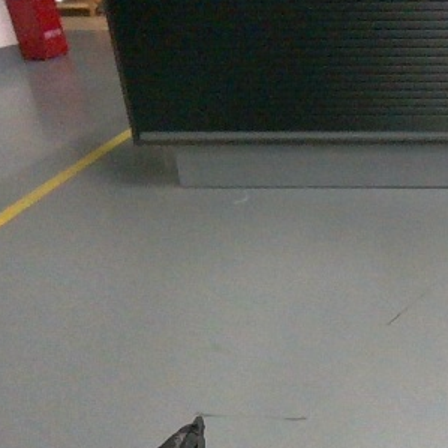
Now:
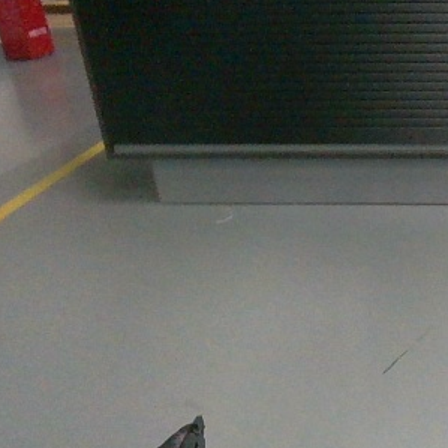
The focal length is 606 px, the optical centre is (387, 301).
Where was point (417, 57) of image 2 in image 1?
[417, 51]
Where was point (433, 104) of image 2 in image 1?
[432, 94]
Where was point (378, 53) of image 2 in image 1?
[381, 47]
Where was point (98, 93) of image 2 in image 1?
[125, 84]
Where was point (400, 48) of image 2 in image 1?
[402, 43]
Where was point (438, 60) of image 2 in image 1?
[436, 54]
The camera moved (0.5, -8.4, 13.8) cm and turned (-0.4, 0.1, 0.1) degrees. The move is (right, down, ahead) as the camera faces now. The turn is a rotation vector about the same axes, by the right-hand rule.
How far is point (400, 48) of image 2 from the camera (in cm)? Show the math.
In image 1: (402, 43)
Lens distortion: small
Without the rotation = (402, 43) rotated by (0.4, -0.1, -0.1) degrees = (401, 38)
Parallax in y = 38 - 48 = -10 px
Pixels from centre = 38 - 301 = -263 px
Depth = (focal length * move down - pixels from centre * move ahead) / parallax = (606 * (-8.4) - (-263) * 13.8) / (-10) = (-5090.4 - (-3629.4)) / (-10) = -1461 / (-10) = 146.1 cm
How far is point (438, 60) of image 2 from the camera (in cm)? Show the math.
In image 1: (436, 54)
Lens distortion: small
Without the rotation = (436, 54) rotated by (0.4, -0.1, -0.1) degrees = (435, 49)
Parallax in y = 49 - 60 = -11 px
Pixels from centre = 49 - 301 = -252 px
Depth = (focal length * move down - pixels from centre * move ahead) / parallax = (606 * (-8.4) - (-252) * 13.8) / (-11) = (-5090.4 - (-3477.6)) / (-11) = -1612.8 / (-11) = 146.6 cm
